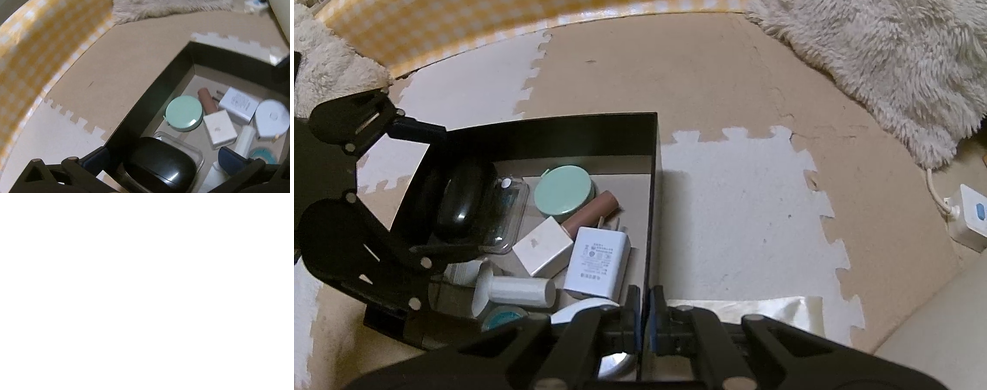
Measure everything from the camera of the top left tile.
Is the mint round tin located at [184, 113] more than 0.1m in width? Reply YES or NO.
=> NO
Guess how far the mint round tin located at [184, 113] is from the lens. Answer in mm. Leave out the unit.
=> 216
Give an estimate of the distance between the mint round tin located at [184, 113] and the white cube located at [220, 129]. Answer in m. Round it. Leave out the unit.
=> 0.05
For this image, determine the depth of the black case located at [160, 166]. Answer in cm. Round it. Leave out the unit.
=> 15
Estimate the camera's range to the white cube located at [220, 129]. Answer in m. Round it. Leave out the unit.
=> 0.18
